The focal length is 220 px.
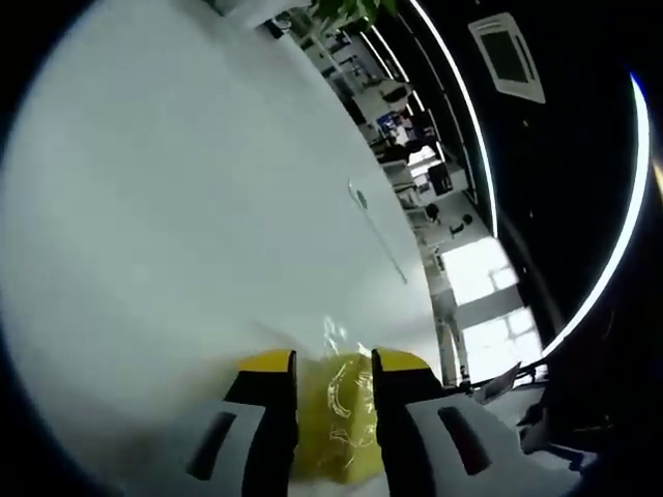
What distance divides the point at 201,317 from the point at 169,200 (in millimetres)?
62

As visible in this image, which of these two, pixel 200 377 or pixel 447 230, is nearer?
pixel 200 377

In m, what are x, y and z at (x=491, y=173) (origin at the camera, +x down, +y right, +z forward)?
(-1.594, 3.323, 3.610)

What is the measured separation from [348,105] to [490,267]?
16.232ft

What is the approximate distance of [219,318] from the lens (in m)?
0.096

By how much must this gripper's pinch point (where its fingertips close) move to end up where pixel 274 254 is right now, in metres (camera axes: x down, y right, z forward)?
(-0.046, -0.041, 0.027)

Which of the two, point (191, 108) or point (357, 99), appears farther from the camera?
point (357, 99)

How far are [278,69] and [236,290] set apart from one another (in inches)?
15.27

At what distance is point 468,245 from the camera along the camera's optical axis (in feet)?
17.018

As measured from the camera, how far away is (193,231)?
99 millimetres

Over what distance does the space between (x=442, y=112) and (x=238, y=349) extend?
6.841 metres

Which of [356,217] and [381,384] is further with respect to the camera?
[356,217]

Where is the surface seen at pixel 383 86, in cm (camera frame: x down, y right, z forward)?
(-187.2, 55.9, 199.2)

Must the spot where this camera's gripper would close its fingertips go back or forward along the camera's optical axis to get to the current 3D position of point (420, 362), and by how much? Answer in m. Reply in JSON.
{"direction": "back", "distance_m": 0.038}

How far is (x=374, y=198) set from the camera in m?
0.520

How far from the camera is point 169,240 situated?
0.276ft

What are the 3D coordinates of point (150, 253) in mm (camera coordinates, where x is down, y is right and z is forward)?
(2, -83, 73)

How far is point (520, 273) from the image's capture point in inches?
152.57

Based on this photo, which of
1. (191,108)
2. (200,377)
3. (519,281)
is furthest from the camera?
(519,281)

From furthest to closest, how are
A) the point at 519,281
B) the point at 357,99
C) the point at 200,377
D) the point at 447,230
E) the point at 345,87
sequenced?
1. the point at 519,281
2. the point at 447,230
3. the point at 345,87
4. the point at 357,99
5. the point at 200,377

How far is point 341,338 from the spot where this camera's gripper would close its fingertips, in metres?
0.070

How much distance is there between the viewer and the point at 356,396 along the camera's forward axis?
0.104 m

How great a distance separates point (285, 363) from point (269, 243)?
0.086m

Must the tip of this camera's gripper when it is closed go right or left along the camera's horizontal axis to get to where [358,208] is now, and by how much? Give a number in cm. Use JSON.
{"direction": "right", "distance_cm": 4.3}

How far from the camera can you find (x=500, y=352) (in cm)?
334.1

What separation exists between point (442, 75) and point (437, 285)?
487.3cm

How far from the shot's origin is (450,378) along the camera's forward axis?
162.3 cm
